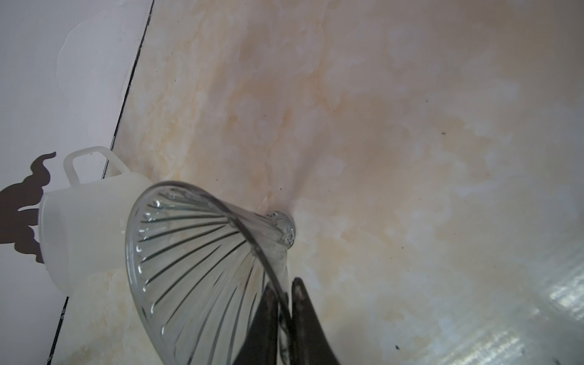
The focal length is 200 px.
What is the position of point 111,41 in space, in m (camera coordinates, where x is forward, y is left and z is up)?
(0.269, 0.226, 0.162)

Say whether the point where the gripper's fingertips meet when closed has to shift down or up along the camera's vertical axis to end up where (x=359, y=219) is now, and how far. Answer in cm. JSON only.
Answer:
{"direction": "up", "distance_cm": 2.1}

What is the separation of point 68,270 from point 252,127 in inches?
8.07

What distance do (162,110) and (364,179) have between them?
23.2 centimetres

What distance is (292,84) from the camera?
158mm

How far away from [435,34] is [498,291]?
0.440 feet

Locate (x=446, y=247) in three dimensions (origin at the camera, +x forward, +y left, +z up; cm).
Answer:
(11.7, -9.4, -4.0)

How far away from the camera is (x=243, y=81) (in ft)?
0.593

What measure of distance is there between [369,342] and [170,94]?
28.1 centimetres

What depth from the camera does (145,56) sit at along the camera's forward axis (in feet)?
0.820

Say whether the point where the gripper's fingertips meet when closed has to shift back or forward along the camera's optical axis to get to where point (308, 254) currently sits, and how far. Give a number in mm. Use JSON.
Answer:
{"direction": "forward", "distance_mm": 64}

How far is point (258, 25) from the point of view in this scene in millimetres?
170

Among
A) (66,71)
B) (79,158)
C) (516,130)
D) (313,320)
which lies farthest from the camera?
(79,158)

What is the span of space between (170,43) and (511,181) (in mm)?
304

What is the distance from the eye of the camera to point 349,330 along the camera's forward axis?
0.480 ft

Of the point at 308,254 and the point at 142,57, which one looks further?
the point at 142,57

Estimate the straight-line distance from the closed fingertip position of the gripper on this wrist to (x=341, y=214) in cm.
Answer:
7.0

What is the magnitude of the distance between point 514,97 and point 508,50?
2.2 cm

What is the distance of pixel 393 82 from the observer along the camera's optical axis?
0.412 feet

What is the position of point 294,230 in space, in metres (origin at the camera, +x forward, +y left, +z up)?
(0.163, -0.009, -0.043)

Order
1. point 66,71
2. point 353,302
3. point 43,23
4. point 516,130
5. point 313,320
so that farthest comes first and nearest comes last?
point 66,71, point 43,23, point 353,302, point 516,130, point 313,320

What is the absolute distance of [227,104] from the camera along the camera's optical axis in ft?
0.625

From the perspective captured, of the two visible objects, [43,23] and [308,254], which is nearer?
[308,254]

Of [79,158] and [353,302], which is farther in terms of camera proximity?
[79,158]

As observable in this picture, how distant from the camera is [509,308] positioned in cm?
10.6

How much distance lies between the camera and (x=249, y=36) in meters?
0.175

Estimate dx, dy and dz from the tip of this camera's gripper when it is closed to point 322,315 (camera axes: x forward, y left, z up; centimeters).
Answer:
(6.1, -3.1, -5.1)
